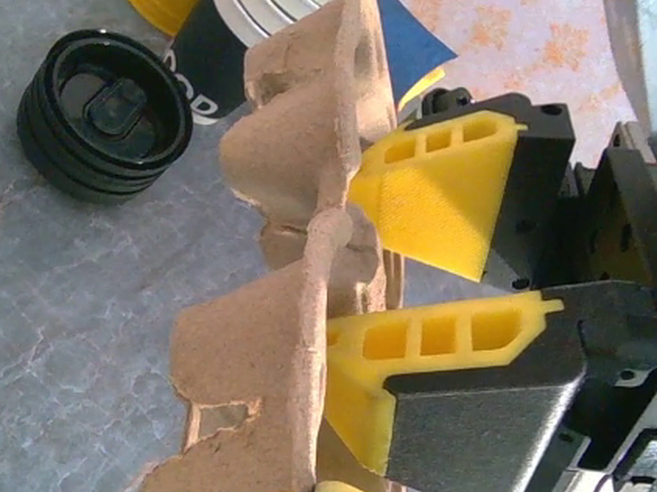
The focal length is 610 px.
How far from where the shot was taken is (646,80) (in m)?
0.116

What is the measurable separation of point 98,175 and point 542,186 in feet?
0.826

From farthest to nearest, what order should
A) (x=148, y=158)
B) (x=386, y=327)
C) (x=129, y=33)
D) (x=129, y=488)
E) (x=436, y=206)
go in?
(x=129, y=33), (x=148, y=158), (x=129, y=488), (x=436, y=206), (x=386, y=327)

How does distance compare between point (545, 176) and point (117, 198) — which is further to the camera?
point (117, 198)

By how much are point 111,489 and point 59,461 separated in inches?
1.26

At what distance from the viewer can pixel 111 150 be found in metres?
0.347

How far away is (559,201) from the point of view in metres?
0.189

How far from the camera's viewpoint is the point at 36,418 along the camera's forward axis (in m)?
0.307

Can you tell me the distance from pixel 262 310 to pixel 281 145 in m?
0.052

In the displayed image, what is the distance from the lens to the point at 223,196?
1.545 ft

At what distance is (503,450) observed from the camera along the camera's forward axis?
0.129 metres

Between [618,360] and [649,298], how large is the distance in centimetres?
1.8

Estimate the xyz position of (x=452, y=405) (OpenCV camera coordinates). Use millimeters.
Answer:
(25, 32, 122)

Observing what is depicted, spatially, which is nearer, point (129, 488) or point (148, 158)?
point (129, 488)

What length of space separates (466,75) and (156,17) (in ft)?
1.436

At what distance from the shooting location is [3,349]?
1.020 ft

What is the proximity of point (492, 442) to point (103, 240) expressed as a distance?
312mm

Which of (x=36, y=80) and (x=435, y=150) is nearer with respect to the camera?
(x=435, y=150)

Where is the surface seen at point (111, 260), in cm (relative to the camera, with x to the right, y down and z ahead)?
(-13.6, 1.0, 37.9)

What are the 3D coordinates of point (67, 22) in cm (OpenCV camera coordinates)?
(-18.5, -15.8, 43.7)

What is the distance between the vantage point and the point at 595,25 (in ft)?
2.297

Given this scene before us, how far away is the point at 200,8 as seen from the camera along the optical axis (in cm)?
42.1

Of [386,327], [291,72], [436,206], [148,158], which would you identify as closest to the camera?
[386,327]
